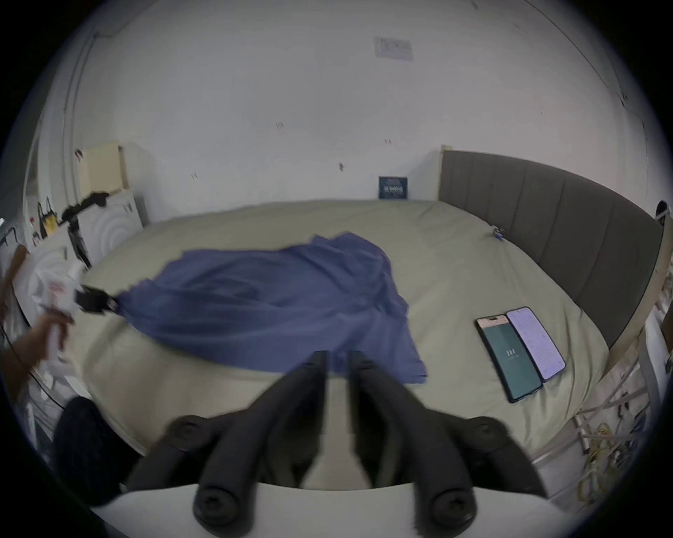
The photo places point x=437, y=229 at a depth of 597 mm.
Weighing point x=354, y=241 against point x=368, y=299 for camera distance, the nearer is point x=368, y=299.
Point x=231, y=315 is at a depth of 317 mm.
